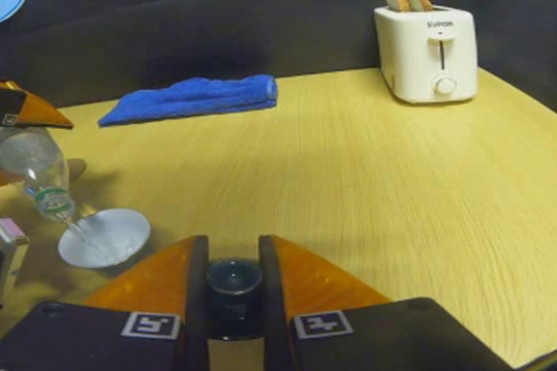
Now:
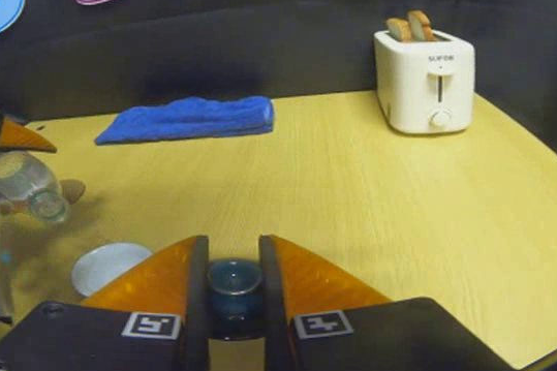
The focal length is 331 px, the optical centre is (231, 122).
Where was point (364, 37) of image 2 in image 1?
[364, 14]
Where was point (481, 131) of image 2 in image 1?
[487, 101]
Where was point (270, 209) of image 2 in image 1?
[275, 185]
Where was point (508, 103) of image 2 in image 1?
[513, 74]
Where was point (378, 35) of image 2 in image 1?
[378, 10]
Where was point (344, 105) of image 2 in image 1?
[347, 78]
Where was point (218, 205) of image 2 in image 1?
[223, 182]
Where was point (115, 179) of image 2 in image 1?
[118, 158]
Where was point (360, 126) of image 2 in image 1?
[364, 98]
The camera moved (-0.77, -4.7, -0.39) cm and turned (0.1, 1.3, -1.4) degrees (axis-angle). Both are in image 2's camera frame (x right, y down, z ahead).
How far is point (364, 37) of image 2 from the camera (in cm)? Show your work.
Match in image 1: (364, 14)
Lens distortion: too large to triangulate
Depth by eye ≈ 61.3 cm
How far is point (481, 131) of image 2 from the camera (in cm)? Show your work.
Match in image 1: (487, 101)
Lens distortion: too large to triangulate
Depth by eye ≈ 45.3 cm
